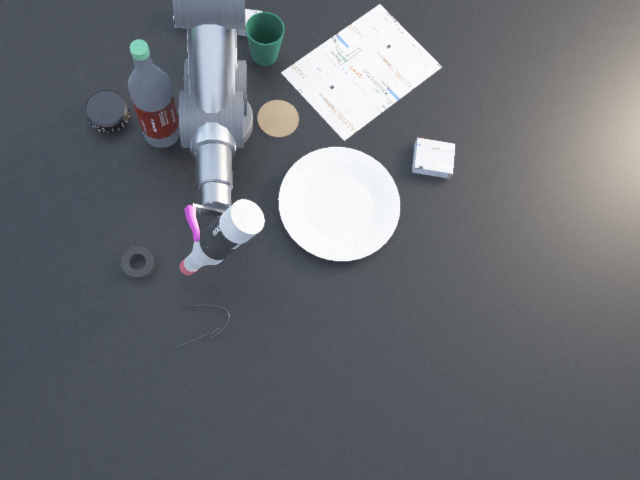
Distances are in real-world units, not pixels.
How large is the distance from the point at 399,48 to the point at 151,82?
0.60 m

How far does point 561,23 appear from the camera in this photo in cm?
159.8

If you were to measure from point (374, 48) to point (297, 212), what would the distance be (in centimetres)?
43.8

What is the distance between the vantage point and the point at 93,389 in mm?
1241

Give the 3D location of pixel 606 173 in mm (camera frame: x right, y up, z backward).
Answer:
(626, 145, -1482)

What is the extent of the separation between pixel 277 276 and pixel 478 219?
0.44m

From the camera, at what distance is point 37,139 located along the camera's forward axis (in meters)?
1.38

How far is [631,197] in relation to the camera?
146.9 centimetres

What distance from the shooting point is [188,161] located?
1.40 metres

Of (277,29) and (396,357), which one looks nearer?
(396,357)

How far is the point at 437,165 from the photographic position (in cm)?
142.0

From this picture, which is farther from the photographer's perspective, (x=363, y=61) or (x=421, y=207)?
(x=363, y=61)

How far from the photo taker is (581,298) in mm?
1385

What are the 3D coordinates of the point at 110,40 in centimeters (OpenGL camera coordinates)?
(-45.5, 43.3, -147.2)

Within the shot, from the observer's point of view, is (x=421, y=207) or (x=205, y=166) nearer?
(x=205, y=166)

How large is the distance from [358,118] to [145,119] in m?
0.45

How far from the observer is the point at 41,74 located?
4.696ft
